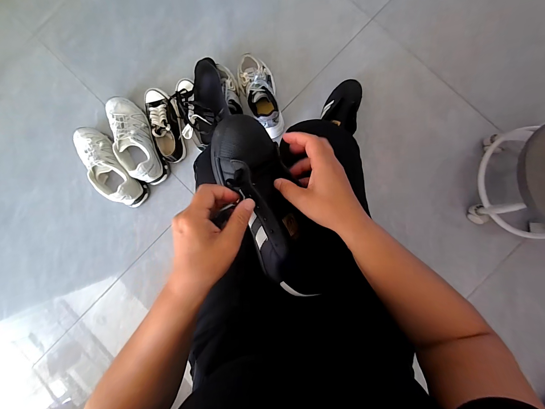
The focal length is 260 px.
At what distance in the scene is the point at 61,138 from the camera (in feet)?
3.012

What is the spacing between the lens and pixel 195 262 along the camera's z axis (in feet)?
0.847

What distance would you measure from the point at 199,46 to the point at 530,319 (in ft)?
4.422

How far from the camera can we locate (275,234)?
31.2 centimetres

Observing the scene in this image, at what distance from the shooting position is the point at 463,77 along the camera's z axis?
2.862ft

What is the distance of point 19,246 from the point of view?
96.7cm

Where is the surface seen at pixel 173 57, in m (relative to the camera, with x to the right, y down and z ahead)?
(-0.346, -0.513, 0.904)

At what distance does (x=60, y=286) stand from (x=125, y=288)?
0.224 meters

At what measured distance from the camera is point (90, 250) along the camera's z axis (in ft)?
2.841

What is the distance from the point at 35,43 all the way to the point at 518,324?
1870 mm

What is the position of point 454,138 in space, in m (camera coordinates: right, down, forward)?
(0.600, -0.218, 0.852)

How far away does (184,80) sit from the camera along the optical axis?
84.4 centimetres

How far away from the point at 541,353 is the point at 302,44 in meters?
1.186

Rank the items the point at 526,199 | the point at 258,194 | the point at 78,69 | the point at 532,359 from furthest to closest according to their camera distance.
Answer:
the point at 78,69, the point at 532,359, the point at 526,199, the point at 258,194

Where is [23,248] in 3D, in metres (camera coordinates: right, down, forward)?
(-0.938, 0.167, 0.973)

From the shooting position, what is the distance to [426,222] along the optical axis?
2.809 ft

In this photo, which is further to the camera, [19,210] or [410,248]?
[19,210]

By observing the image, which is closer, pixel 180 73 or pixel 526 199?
pixel 526 199

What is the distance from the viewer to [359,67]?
2.798 ft

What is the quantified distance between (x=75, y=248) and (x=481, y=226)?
1324 millimetres

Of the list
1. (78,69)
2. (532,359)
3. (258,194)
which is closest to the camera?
(258,194)

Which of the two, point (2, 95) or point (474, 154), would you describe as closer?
point (474, 154)

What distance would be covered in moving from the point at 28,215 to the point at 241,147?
1083 millimetres
